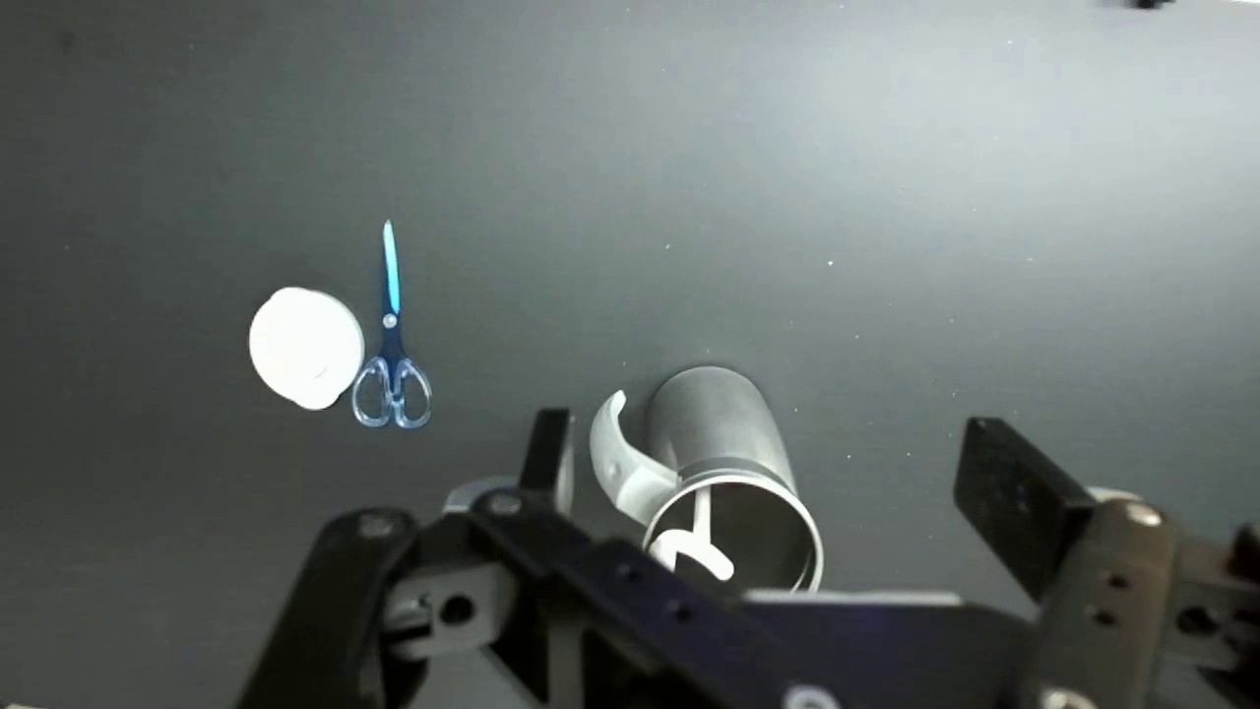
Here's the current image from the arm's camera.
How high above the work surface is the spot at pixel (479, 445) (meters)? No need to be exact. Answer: It's 0.00 metres up.
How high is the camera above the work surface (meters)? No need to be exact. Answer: It's 0.55 metres up.
